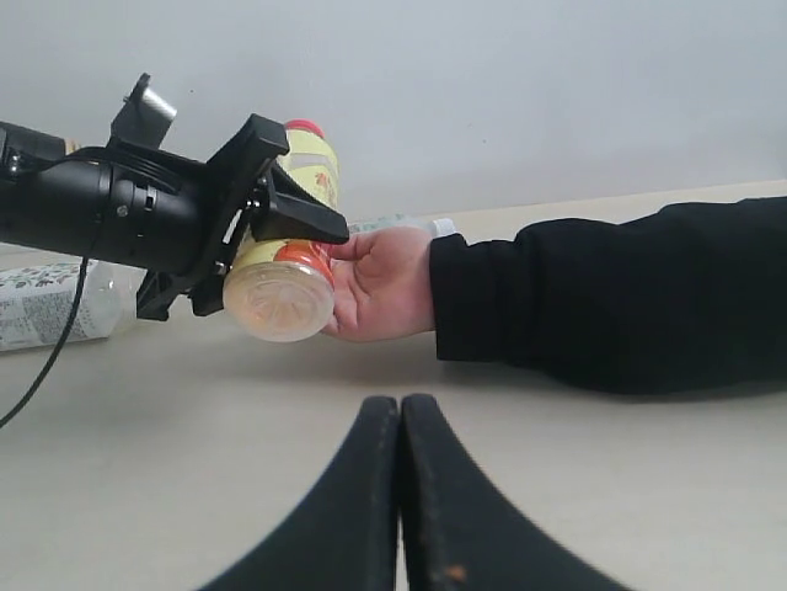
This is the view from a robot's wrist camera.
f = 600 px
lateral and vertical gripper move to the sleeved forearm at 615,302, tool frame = right 0.134 metres / down 0.069 metres
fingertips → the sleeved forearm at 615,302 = 0.275 metres
